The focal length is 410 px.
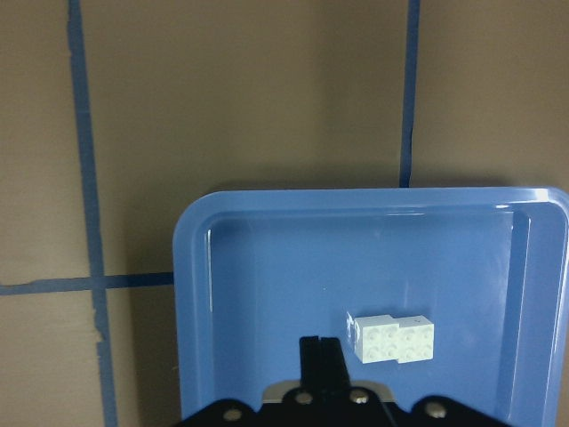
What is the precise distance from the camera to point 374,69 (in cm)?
32.0

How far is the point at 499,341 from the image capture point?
38.4cm

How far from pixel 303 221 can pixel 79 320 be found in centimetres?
18.3

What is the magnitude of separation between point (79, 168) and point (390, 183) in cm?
23.5

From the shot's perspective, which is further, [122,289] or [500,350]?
[500,350]

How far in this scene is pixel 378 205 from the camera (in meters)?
0.305

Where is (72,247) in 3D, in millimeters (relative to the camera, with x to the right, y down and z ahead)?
(-153, 23, 294)

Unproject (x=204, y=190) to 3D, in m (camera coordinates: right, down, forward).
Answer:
(-0.061, -0.018, 0.307)

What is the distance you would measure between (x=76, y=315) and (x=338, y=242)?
0.206 metres

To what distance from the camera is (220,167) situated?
1.007 feet

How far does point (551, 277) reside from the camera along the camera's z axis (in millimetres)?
360

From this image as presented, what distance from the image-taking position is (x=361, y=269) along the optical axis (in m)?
0.343

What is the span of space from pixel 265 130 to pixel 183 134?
6.0 centimetres

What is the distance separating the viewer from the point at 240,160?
0.309 m

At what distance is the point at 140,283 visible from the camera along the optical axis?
309 mm

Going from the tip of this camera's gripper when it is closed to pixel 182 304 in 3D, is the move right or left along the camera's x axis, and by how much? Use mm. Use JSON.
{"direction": "left", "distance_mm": 84}

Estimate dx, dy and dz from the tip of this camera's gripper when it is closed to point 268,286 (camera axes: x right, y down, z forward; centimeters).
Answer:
(-2.7, -0.1, 16.8)

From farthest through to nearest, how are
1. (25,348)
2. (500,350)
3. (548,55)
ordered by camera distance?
(500,350) → (548,55) → (25,348)

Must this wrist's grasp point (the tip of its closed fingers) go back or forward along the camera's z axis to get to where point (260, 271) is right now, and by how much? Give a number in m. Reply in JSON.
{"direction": "forward", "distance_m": 0.165}

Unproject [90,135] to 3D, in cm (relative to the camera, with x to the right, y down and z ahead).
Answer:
(-13.6, -5.5, 28.5)

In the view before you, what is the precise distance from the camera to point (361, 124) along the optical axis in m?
0.325

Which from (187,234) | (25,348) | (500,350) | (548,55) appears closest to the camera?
(187,234)

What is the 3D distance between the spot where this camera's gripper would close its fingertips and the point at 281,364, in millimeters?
194

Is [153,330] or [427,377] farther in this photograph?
[427,377]

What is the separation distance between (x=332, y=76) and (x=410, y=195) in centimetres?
10.8

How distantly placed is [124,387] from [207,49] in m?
0.262

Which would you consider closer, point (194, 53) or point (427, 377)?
point (194, 53)
